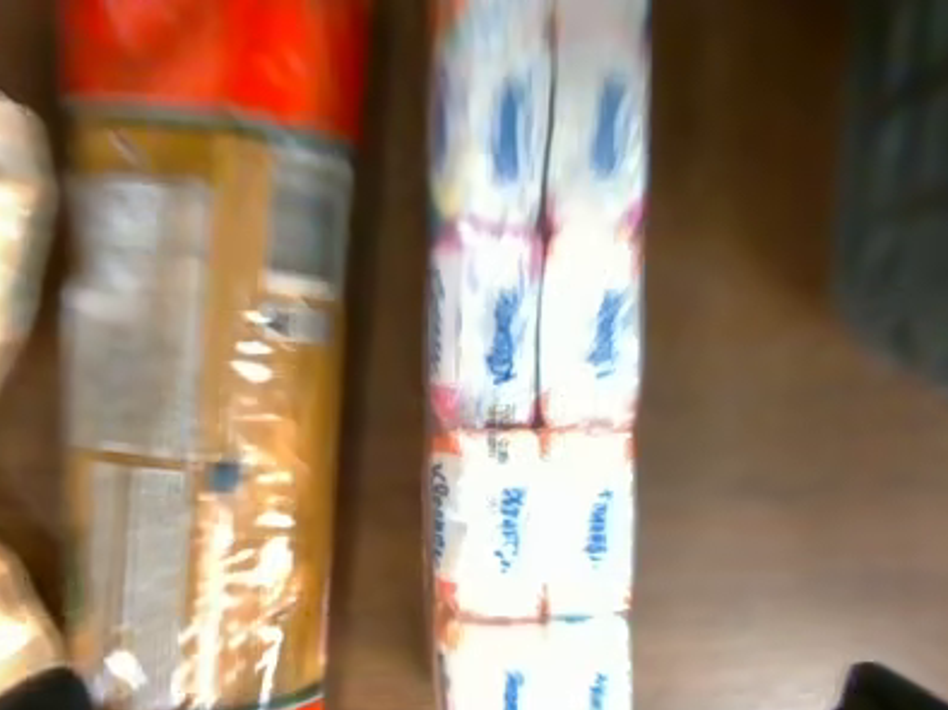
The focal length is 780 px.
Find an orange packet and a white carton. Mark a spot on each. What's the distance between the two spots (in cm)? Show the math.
Orange packet: at (200, 434), depth ≈ 23.4 cm
White carton: at (523, 410), depth ≈ 21.7 cm
Gap across the image ≈ 9.6 cm
Depth gap = 23.4 - 21.7 = 1.7 cm
Straight-line distance = √(gap across the image² + depth gap²) = √(9.6² + 1.7²) = 9.7 cm
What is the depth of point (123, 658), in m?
0.24
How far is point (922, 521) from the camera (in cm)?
32.8
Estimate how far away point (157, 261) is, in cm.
23.0
